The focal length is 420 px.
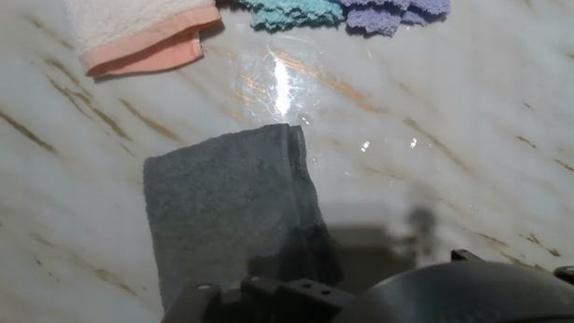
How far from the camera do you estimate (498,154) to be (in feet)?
1.403

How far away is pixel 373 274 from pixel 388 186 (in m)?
0.091

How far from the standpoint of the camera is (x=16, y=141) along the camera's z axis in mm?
430

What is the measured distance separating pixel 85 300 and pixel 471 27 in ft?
1.575

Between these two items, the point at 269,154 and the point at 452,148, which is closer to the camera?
the point at 269,154

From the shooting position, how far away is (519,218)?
0.430 meters

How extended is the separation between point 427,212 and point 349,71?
16.5cm

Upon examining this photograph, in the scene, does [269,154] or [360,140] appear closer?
[269,154]

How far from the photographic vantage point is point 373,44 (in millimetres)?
426

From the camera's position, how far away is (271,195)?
0.396m

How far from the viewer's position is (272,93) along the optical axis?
1.402 feet

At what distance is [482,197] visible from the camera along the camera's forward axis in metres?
0.430

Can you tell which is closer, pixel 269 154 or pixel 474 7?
pixel 269 154

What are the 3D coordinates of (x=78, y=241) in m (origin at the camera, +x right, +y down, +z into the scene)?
(-0.212, 0.082, 0.432)

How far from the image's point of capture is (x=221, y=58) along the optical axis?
42.7 cm

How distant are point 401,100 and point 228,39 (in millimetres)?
186

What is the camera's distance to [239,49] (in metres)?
0.427

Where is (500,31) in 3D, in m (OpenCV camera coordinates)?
(0.214, -0.131, 0.424)

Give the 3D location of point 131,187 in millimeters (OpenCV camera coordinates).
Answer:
(-158, 27, 431)

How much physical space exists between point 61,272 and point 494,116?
467 millimetres

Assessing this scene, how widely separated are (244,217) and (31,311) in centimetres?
24.9
